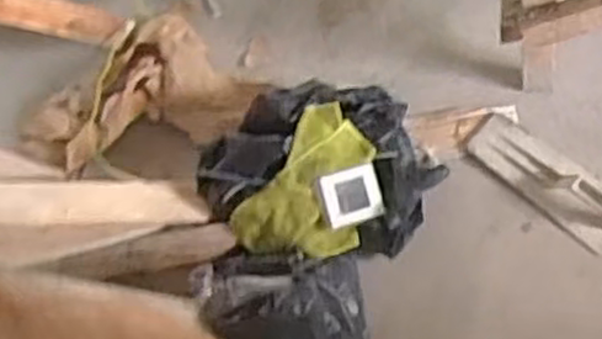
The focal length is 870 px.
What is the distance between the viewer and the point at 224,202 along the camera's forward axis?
1488 millimetres

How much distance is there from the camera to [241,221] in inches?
58.16

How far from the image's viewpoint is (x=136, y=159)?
163.7cm

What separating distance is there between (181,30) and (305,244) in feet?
1.728

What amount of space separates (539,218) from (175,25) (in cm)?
78.4

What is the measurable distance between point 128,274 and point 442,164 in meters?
0.552

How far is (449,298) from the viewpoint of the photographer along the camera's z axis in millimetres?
1417

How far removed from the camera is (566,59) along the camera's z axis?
4.876 ft

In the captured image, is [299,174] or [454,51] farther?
[454,51]

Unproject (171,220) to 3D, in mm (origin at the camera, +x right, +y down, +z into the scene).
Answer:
(-204, 80, 1496)

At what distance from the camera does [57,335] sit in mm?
1075

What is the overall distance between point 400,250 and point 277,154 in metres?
0.255

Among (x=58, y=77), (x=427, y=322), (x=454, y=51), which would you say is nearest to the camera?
(x=427, y=322)

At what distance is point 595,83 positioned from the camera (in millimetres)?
1501

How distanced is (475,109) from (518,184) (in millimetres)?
170

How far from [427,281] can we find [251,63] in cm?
55.0

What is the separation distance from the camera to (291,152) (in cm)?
144.5

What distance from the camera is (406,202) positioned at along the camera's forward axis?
1.471 meters

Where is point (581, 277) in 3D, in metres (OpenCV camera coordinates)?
(0.454, 0.179, 1.382)

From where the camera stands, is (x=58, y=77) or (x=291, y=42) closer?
(x=291, y=42)

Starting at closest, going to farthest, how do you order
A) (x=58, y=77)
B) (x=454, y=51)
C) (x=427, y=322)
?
1. (x=427, y=322)
2. (x=454, y=51)
3. (x=58, y=77)

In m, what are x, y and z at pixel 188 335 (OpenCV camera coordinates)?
(-0.153, 0.234, 1.315)

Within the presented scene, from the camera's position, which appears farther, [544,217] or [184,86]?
[184,86]
